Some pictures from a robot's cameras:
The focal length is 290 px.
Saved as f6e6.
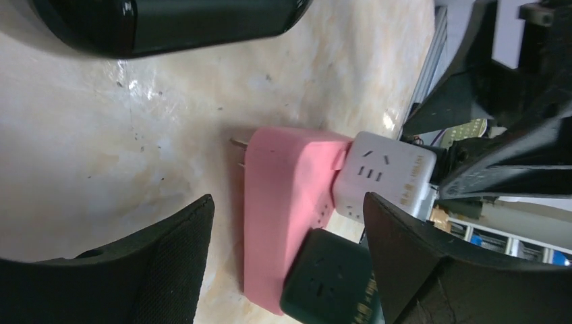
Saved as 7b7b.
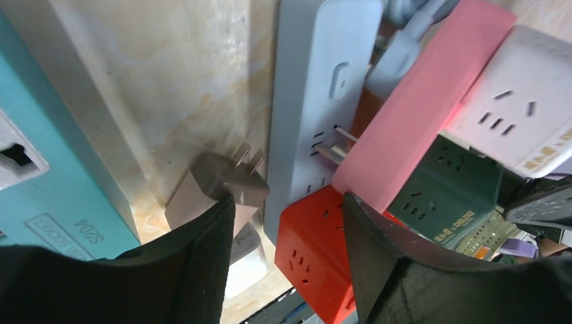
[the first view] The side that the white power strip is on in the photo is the right.
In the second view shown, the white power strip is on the right.
